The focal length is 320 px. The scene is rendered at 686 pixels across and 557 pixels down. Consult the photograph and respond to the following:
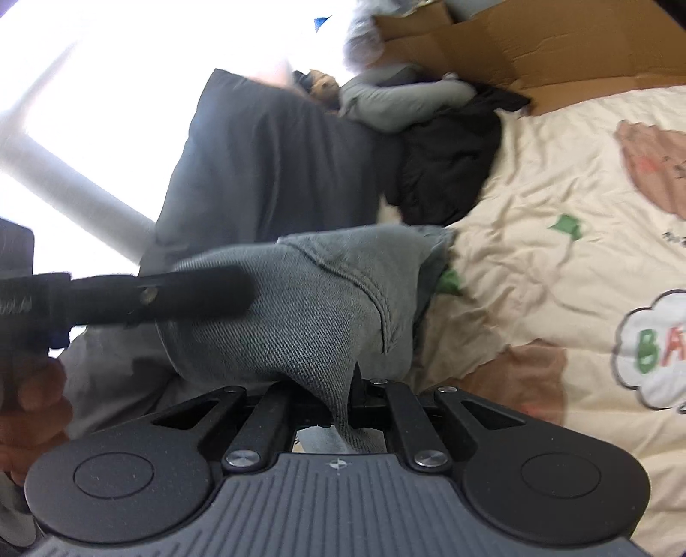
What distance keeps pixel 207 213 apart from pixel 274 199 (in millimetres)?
133

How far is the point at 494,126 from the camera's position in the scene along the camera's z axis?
47.1 centimetres

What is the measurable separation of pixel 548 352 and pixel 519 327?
0.058 metres

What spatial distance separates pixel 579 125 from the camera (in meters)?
0.417

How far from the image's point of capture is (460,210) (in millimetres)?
516

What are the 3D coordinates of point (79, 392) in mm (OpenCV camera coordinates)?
(-458, 172, 392)

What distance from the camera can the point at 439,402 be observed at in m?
0.086

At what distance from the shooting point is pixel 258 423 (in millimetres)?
71

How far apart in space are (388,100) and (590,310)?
20.82 inches

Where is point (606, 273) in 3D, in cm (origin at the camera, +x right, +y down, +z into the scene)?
(33.7, -2.6, 30.8)

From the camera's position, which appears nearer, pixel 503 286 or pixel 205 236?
pixel 503 286

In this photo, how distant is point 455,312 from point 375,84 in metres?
0.573

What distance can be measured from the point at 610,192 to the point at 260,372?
1.693 ft

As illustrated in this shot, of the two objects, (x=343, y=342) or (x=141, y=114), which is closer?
(x=343, y=342)

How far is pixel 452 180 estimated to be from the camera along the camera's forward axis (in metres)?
0.522

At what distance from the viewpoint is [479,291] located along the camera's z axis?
1.444ft

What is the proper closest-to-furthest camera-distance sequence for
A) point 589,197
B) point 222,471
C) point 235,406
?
1. point 222,471
2. point 235,406
3. point 589,197

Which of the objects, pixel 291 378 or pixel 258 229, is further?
pixel 258 229

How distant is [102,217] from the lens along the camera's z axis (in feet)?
1.699

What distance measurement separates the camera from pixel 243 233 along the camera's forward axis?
570 mm

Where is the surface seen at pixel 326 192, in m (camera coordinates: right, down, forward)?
(-0.034, -0.197, 0.607)

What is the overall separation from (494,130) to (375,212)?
288mm

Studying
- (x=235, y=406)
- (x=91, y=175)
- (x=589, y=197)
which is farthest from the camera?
(x=91, y=175)
